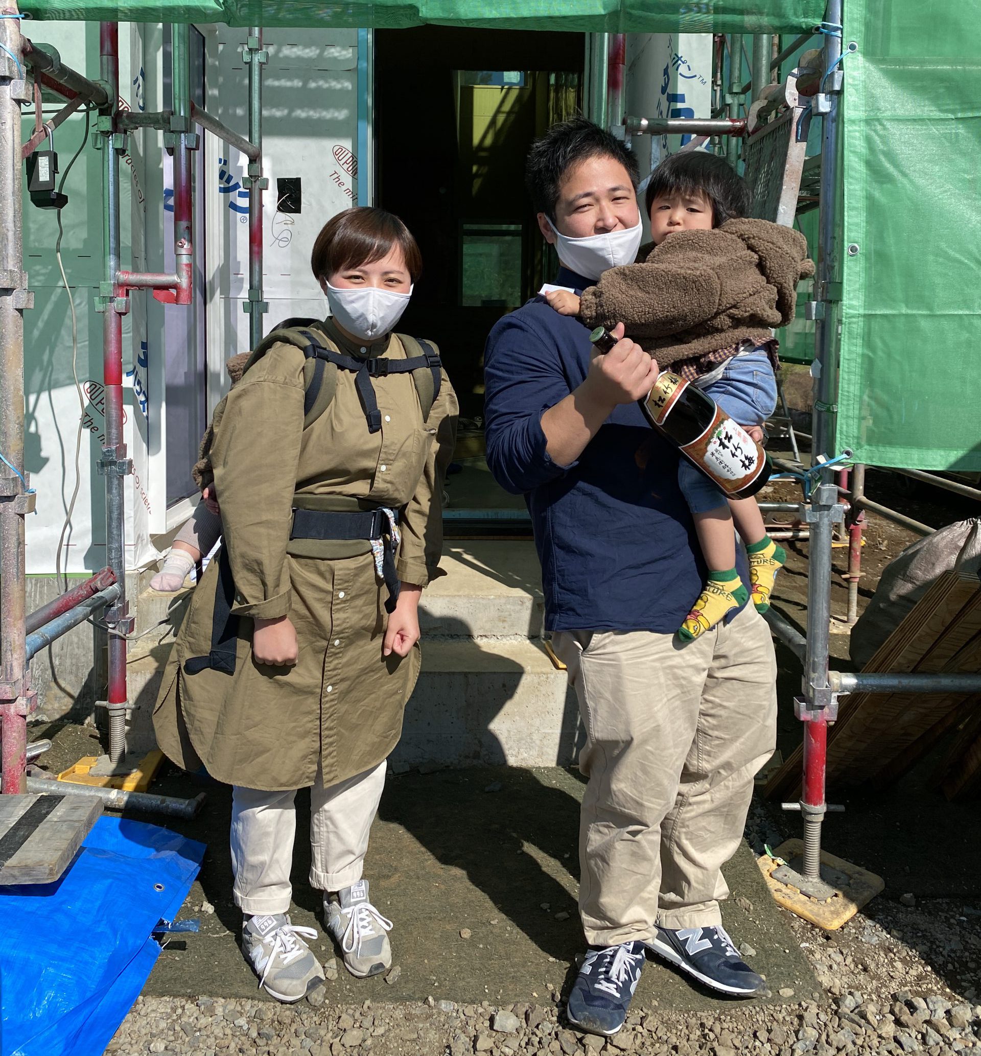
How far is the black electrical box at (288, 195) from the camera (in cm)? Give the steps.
Endpoints: (289, 177), (289, 213)
Actual span ≈ 18.6 cm
Span in the image = 213 - 177 = 36 px
Focal length ≈ 1010 px
Distance from the camera = focal length × actual span / span in the image = 1010 × 18.6 / 36 = 521.8 cm
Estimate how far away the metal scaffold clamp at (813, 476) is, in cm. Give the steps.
Endpoints: (804, 499), (852, 451)
Actual span ≈ 18.3 cm
Span in the image = √((852 - 804)² + (499 - 451)²) = 68 px
Distance from the camera = focal length × actual span / span in the image = 1010 × 18.3 / 68 = 271.8 cm
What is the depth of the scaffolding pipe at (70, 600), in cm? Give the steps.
Endpoints: (25, 627), (114, 572)
Actual span ≈ 34.1 cm
Span in the image = √((114 - 25)² + (627 - 572)²) = 105 px
Distance from the camera = focal length × actual span / span in the image = 1010 × 34.1 / 105 = 328.0 cm
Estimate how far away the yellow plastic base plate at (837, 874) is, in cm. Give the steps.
Endpoints: (760, 857), (861, 908)
Actual span ≈ 33.2 cm
Span in the image = √((861 - 760)² + (908 - 857)²) = 113 px
Distance from the camera = focal length × actual span / span in the image = 1010 × 33.2 / 113 = 296.7 cm
